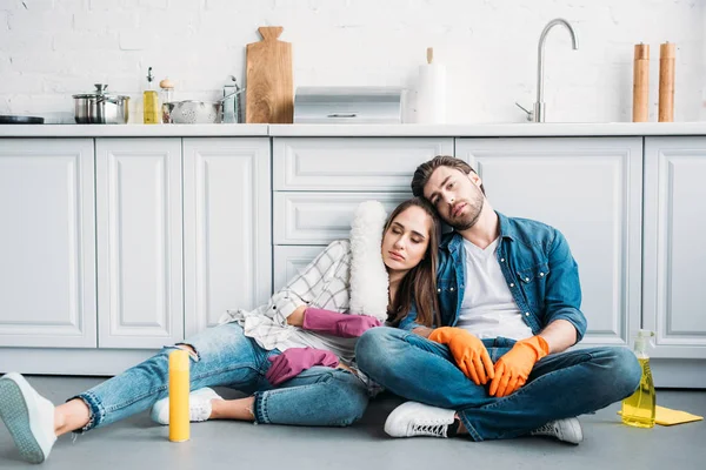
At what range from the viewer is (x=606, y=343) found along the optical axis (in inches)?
102

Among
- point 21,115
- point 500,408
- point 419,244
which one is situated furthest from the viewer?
point 21,115

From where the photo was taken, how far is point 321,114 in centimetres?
274

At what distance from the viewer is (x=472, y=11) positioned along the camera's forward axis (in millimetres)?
3125

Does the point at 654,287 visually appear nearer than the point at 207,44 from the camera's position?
Yes

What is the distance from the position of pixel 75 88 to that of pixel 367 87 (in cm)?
127

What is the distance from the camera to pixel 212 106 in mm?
2941

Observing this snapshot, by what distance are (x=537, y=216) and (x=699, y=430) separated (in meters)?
0.82

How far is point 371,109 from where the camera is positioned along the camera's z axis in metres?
2.72

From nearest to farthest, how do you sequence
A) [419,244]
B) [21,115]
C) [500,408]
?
1. [500,408]
2. [419,244]
3. [21,115]

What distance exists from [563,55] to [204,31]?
57.2 inches

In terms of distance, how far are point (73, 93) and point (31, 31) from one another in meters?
0.32

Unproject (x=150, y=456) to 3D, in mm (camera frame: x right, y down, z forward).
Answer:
(-493, 538, 1898)

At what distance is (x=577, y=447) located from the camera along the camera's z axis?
6.53 ft

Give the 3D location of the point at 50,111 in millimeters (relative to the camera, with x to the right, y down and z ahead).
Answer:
(-1265, -518, 3266)

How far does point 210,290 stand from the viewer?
2.68 m

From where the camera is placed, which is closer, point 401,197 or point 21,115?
point 401,197

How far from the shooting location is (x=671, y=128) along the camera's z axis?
2.51 meters

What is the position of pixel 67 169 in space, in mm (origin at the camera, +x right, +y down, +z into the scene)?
(-989, -226, 2713)

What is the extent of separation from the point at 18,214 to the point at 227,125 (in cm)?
81

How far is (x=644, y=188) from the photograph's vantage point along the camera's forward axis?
8.41ft

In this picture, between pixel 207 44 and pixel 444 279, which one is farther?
pixel 207 44

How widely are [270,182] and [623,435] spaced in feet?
4.44
